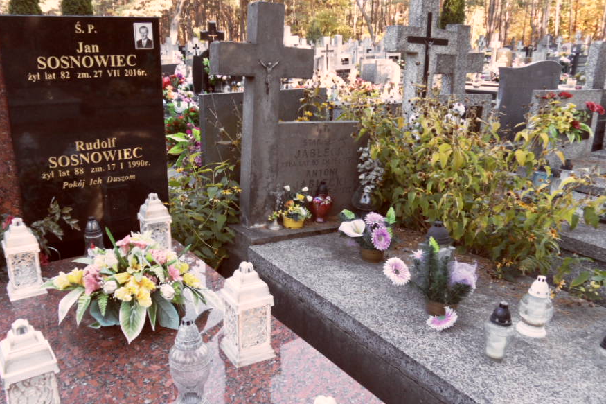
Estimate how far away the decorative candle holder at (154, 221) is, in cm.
213.4
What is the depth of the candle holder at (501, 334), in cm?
161.3
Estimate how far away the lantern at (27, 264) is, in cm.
204.1
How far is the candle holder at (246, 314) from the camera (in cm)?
144.0
